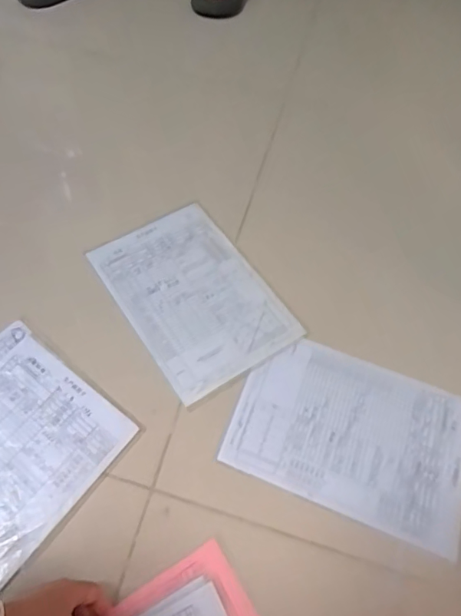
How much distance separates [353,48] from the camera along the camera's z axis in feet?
4.07

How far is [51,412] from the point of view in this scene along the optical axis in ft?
1.98

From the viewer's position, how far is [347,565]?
1.821 ft

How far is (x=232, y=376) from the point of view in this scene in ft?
2.15

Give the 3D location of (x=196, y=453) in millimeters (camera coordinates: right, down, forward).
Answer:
(-44, 182, 600)

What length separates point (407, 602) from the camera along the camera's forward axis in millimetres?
542

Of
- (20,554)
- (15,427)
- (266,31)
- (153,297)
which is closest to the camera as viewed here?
(20,554)

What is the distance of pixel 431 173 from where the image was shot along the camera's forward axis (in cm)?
124.6

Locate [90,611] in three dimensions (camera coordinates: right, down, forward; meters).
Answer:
(-0.144, 0.310, 0.484)

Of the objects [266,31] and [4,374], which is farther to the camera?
[266,31]

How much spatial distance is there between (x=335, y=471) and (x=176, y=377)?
0.23m

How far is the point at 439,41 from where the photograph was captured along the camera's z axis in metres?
1.49

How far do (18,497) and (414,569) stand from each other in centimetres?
46.1

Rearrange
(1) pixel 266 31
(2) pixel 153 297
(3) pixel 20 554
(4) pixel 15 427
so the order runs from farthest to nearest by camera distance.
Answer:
(1) pixel 266 31
(2) pixel 153 297
(4) pixel 15 427
(3) pixel 20 554

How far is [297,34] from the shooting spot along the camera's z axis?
1.16 meters

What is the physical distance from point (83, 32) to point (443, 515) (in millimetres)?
1313

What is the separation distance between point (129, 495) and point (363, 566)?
0.28 metres

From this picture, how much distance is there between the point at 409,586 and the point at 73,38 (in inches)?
53.57

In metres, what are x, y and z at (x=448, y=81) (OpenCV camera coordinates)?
(0.623, -0.651, 1.428)

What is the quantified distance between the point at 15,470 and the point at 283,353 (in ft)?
1.24

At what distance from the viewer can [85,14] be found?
115.0 centimetres

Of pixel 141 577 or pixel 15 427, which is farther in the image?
pixel 15 427

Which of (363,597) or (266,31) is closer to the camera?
(363,597)
